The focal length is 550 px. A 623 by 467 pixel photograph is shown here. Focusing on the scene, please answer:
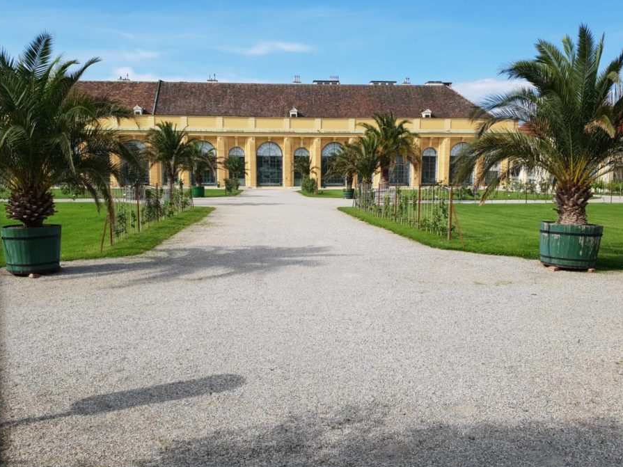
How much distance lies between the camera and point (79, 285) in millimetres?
8260

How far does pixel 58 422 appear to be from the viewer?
12.0 ft

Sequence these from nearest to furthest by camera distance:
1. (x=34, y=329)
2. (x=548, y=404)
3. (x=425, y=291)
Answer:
(x=548, y=404) < (x=34, y=329) < (x=425, y=291)

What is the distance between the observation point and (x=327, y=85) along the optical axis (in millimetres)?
64142

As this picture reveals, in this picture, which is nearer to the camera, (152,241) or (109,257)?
(109,257)

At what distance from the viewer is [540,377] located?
4.57 m

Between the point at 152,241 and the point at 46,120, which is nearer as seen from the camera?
the point at 46,120

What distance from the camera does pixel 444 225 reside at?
15.4 metres

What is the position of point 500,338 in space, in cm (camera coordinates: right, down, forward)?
(195, 109, 568)

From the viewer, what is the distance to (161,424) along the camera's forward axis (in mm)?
3635

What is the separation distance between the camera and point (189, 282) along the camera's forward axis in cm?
858

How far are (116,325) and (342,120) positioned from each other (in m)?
55.8

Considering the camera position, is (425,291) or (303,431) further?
(425,291)

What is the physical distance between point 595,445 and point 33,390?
399 cm

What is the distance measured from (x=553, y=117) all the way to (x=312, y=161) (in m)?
51.1

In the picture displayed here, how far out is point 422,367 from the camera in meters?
4.79

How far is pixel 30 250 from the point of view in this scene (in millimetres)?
8781

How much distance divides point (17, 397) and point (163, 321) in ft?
7.39

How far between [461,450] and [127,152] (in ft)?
27.3

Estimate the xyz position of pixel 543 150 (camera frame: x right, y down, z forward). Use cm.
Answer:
(433, -155, 1032)

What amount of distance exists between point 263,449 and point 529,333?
12.1 feet

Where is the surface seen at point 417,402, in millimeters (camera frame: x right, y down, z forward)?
(779, 1245, 4040)

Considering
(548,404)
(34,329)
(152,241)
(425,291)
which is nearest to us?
(548,404)
